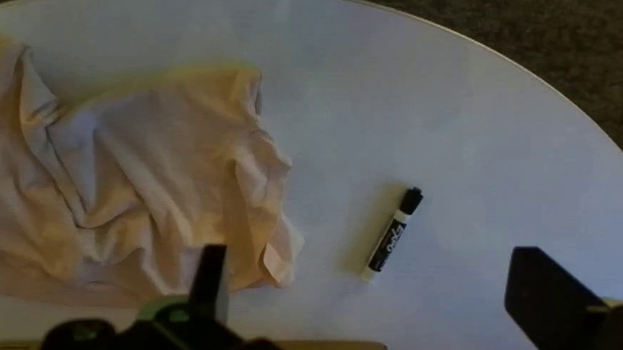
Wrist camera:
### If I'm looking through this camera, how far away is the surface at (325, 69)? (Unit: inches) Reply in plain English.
The surface at (325, 69) sits about 20.1 inches away.

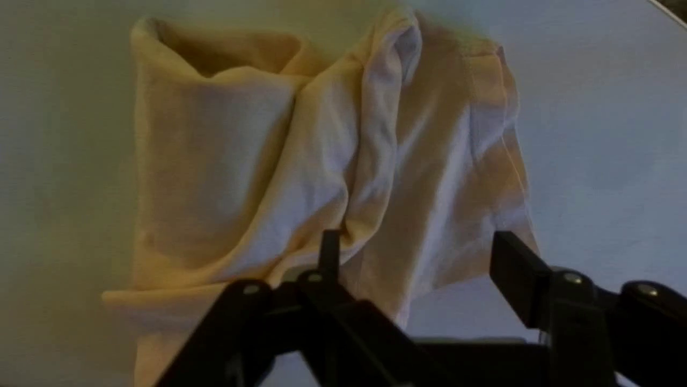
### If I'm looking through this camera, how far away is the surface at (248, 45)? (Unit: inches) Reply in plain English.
The surface at (248, 45) sits about 8.2 inches away.

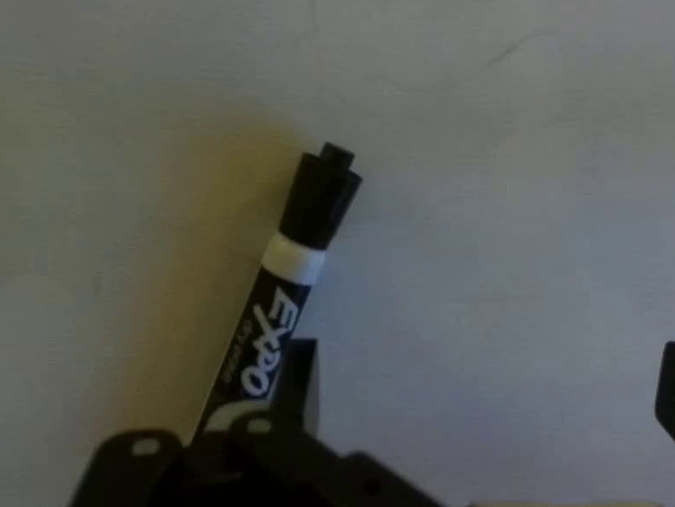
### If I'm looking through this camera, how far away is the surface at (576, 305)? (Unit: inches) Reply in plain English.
The surface at (576, 305) sits about 8.4 inches away.

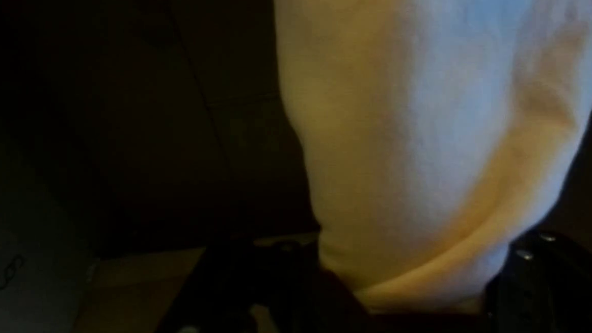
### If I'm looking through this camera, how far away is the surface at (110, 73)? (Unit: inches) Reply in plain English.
The surface at (110, 73) sits about 16.1 inches away.

